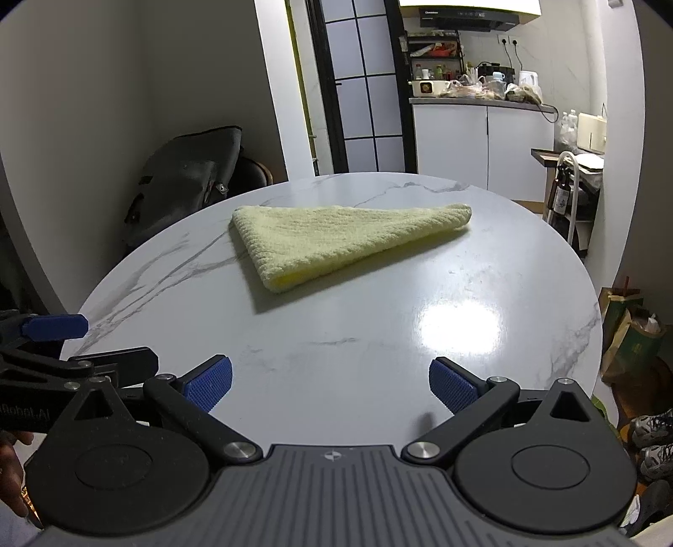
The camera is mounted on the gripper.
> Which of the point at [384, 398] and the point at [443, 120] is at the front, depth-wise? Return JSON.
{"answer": "point at [384, 398]"}
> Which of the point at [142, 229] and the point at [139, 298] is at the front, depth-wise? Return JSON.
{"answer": "point at [139, 298]"}
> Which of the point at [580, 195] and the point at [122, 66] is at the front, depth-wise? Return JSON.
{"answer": "point at [122, 66]"}
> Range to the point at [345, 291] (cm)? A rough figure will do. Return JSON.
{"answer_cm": 26}
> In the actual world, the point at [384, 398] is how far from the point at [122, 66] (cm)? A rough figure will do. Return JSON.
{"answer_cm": 117}
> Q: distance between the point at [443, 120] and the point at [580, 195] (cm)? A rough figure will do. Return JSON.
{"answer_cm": 106}
